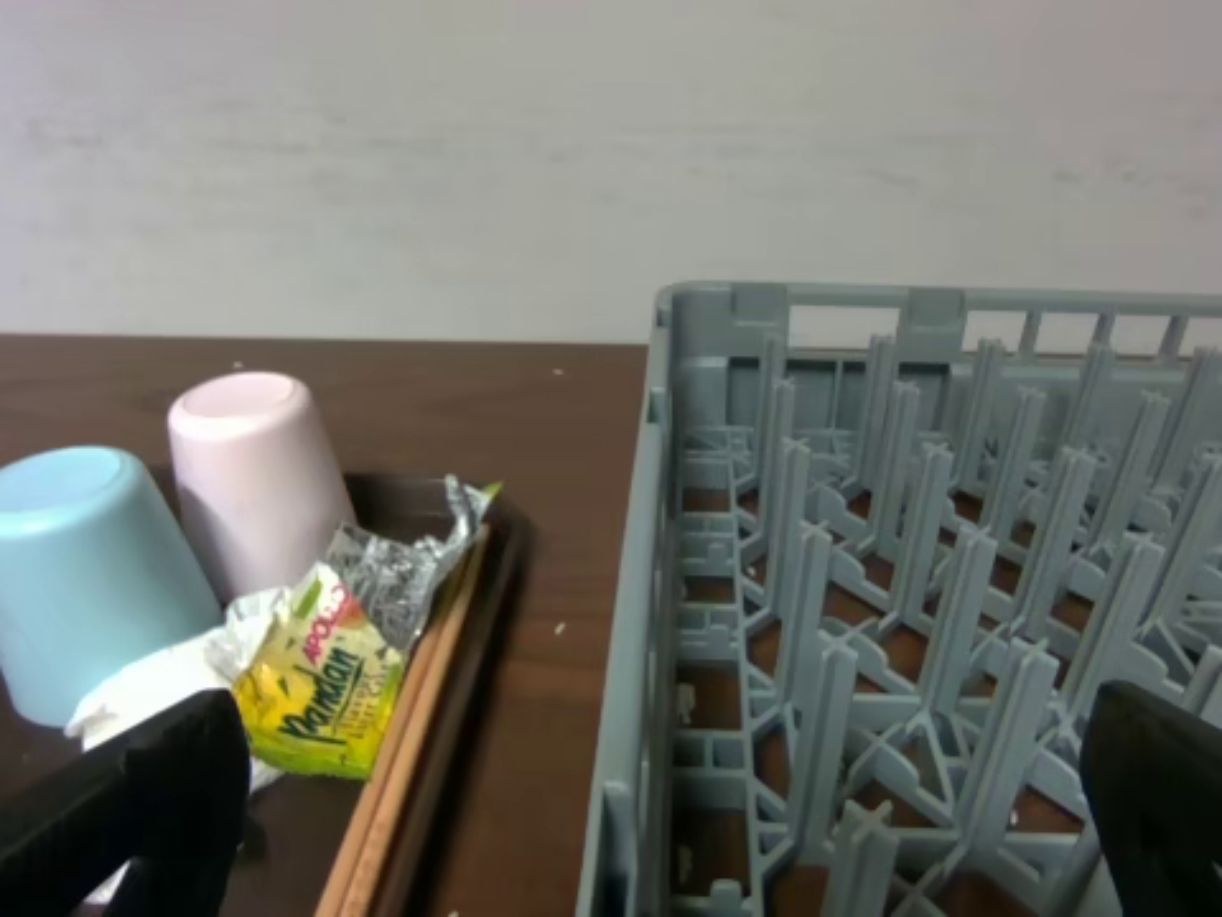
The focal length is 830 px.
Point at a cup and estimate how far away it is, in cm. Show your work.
Location: (92, 587)
Edge pixels: (16, 461), (122, 665)
Size in pixels = sqrt((122 - 16)^2 + (665 - 461)^2) = 230 px
Actual size ≈ 8.4 cm
Depth = focal length * actual size / size in pixels = 830 * 8.4 / 230 = 30.3 cm
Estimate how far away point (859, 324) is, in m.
0.600
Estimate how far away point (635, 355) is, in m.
0.599
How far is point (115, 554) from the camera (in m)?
0.279
